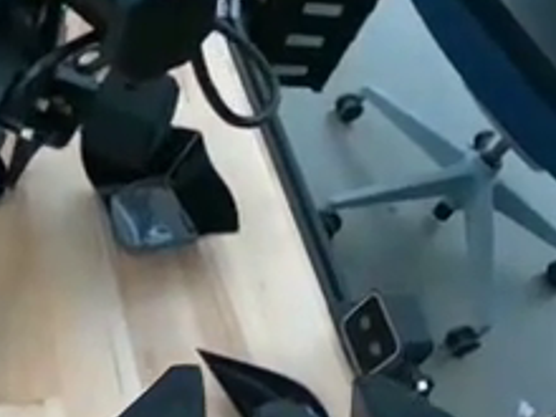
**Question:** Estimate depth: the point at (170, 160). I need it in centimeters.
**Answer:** The depth is 53.2 cm.

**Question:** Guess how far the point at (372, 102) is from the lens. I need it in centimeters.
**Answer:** I'd say 199.1 cm.

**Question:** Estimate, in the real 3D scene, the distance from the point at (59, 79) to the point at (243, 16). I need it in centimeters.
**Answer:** It's about 45.0 cm.

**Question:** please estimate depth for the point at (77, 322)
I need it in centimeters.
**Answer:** 46.7 cm.

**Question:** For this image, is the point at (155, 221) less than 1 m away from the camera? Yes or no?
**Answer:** Yes.

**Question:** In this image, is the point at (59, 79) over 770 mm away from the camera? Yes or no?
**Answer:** No.

